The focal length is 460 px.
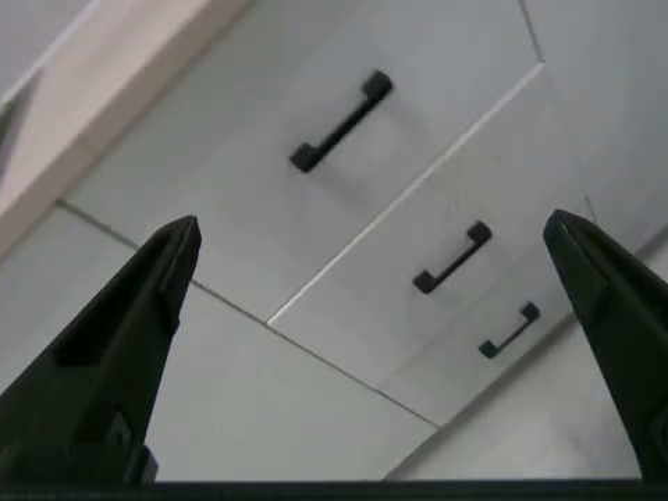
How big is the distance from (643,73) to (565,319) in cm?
34.9

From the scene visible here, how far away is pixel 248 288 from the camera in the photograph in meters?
0.420

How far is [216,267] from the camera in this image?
0.397 meters

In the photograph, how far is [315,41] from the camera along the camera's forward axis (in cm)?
33.6

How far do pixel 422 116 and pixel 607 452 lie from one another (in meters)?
0.605

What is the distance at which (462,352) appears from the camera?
0.598 meters

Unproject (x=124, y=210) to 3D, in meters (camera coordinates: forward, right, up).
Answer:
(0.342, -0.156, 0.030)

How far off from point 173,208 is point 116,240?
4.9 cm

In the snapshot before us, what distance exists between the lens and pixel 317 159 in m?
0.372

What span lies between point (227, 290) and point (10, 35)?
64.4cm

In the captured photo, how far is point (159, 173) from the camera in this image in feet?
1.113

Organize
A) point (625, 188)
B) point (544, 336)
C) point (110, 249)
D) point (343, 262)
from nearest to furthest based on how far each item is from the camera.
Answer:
point (110, 249)
point (343, 262)
point (625, 188)
point (544, 336)

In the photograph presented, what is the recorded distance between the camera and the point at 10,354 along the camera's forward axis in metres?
0.362

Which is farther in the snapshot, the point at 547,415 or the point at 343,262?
the point at 547,415

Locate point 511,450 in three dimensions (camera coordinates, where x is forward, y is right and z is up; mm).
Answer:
(740, 294, -331)

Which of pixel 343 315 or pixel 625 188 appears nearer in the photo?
pixel 343 315

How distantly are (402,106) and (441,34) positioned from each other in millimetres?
64

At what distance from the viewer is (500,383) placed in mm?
672

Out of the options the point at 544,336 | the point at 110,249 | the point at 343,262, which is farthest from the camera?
the point at 544,336

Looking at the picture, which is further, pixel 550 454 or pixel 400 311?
pixel 550 454

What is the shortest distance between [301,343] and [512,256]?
0.273 meters

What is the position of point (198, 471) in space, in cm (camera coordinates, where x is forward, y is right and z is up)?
(51.4, -15.4, -25.1)

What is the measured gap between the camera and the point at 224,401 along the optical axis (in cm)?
47.6
